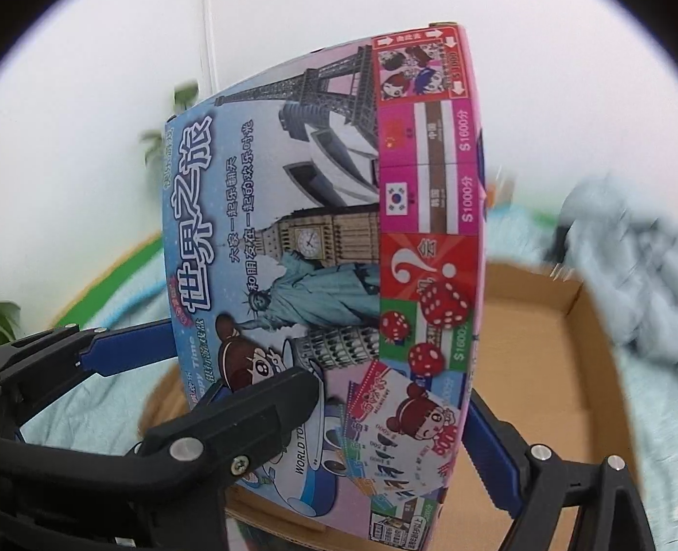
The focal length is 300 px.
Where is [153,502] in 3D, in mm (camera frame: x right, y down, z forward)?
(-39, 46, 40)

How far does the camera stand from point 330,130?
0.274 feet

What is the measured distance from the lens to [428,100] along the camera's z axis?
6.7cm

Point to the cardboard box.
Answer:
(535,365)

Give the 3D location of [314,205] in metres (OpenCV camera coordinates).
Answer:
(-0.007, -0.021, 0.090)

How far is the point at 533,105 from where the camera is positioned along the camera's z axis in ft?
2.117

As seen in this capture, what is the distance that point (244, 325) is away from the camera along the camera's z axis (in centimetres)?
11.1

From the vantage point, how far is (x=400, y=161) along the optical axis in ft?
0.245

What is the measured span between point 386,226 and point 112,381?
43.4cm

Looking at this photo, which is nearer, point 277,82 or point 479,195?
point 479,195

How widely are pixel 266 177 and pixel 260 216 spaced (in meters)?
0.014

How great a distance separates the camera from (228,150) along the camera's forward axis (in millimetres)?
105

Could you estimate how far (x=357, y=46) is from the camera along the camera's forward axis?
0.074 metres

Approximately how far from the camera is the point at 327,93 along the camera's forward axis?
8.2cm

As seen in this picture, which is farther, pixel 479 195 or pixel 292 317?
pixel 292 317

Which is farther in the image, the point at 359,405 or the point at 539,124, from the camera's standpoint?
the point at 539,124

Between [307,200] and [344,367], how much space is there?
0.175 feet
